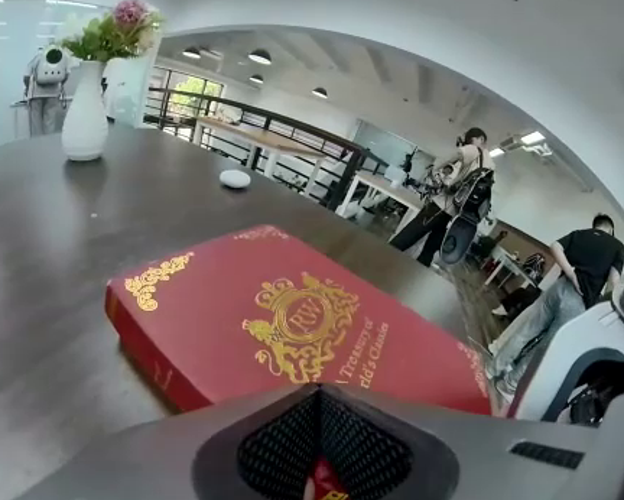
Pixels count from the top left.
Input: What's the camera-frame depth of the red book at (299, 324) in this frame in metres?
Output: 0.14
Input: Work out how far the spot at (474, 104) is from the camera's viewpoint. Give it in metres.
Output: 3.98
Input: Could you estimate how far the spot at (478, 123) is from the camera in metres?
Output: 4.09
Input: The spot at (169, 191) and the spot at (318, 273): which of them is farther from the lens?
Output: spot at (169, 191)
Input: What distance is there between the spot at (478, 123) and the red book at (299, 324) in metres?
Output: 6.39
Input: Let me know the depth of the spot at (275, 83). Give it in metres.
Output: 4.70
